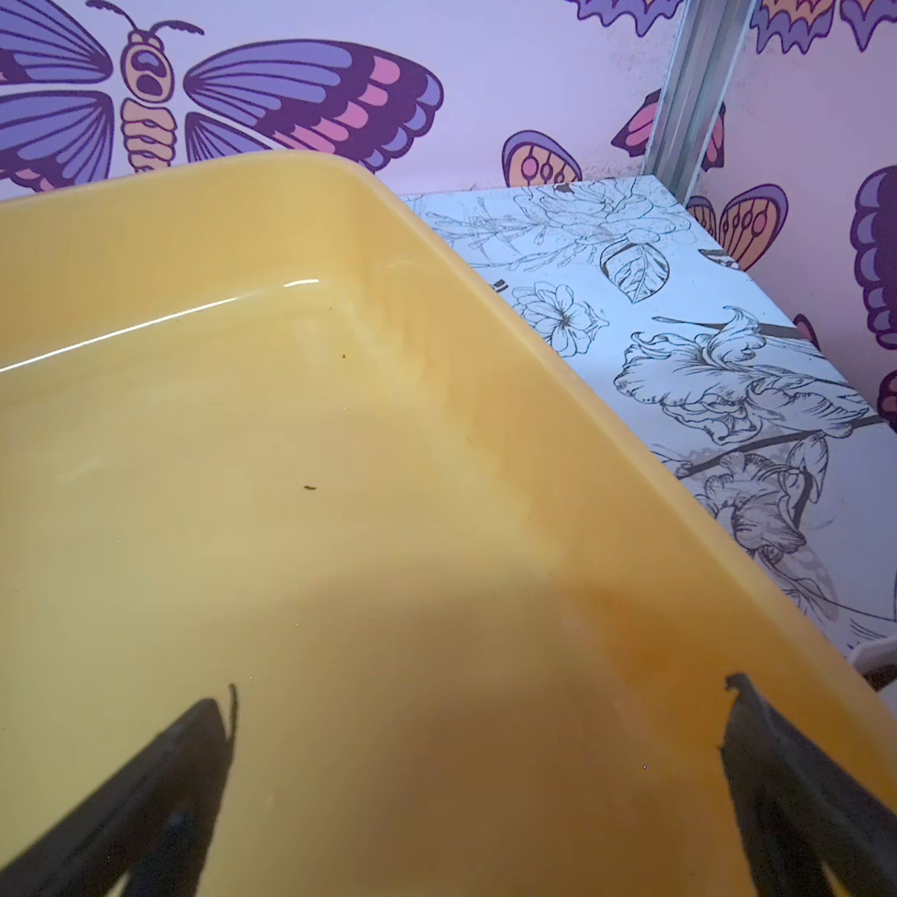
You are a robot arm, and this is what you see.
Q1. Is the yellow tray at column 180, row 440 less than 40 cm from where the fingers end?
1: Yes
2: No
A1. 1

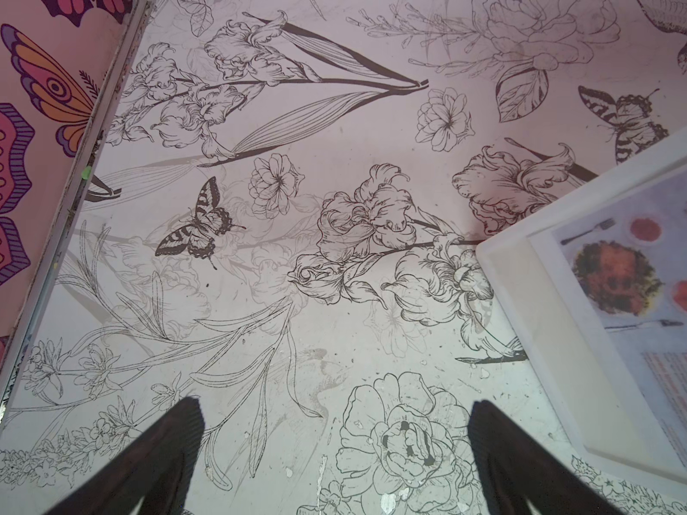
Q2. Is the Dim Sum Inn menu less than 30 cm from where the fingers end?
1: No
2: Yes
A2. 2

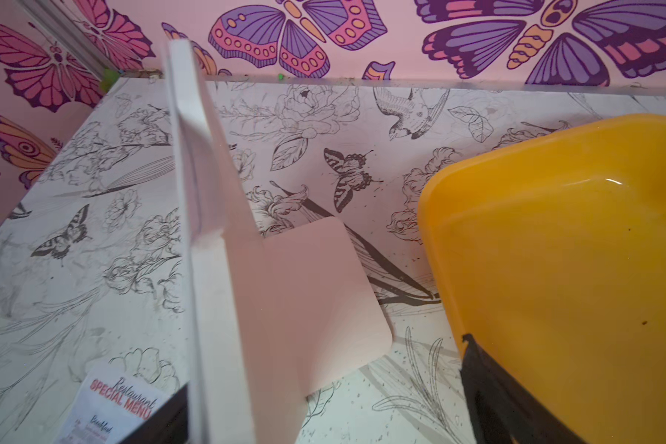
Q3. Is the Dim Sum Inn menu less than 80 cm from where the fingers end?
1: No
2: Yes
A3. 2

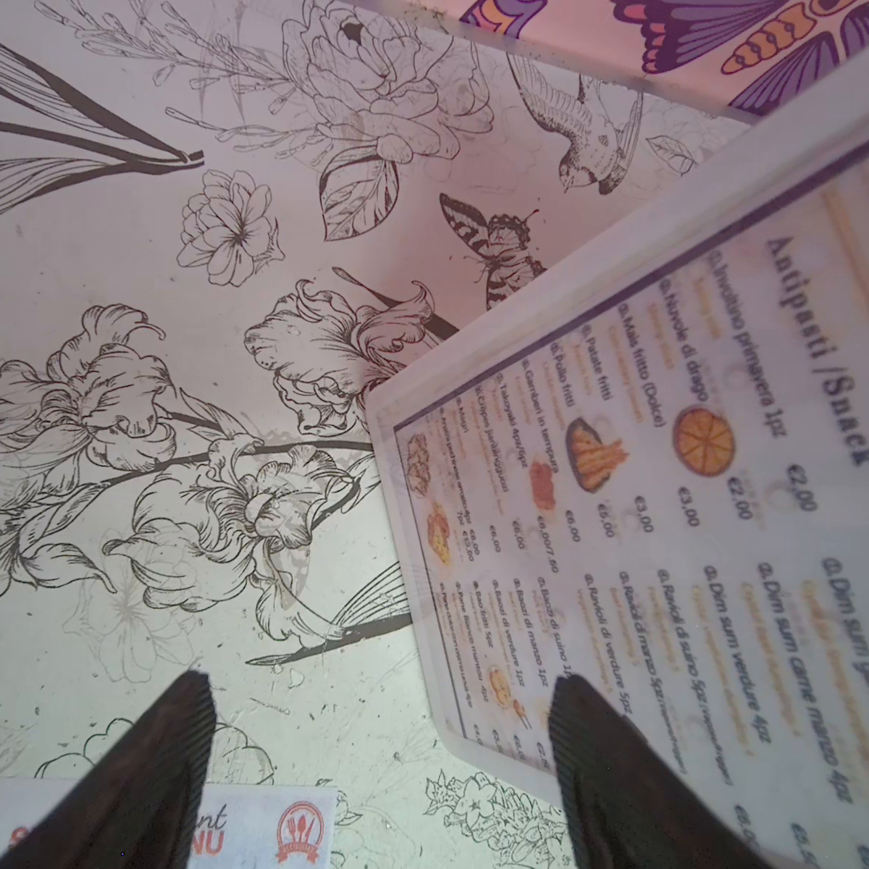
Q4. Is the Dim Sum Inn menu less than 20 cm from where the fingers end?
1: No
2: Yes
A4. 2

